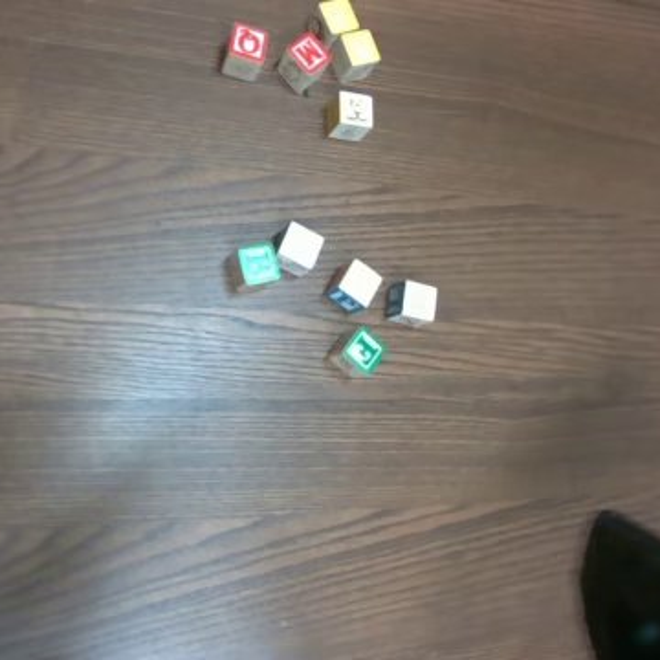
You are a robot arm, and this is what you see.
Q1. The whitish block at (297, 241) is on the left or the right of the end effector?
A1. right

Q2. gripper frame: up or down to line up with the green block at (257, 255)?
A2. down

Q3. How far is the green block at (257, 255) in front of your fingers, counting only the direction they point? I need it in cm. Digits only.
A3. 37.0

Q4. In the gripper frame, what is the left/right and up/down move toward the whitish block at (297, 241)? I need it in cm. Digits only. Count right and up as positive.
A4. (2.5, -7.2)

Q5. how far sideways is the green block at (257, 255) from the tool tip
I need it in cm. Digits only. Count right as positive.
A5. -0.7

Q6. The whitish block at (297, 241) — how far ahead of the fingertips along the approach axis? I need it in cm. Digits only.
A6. 38.7

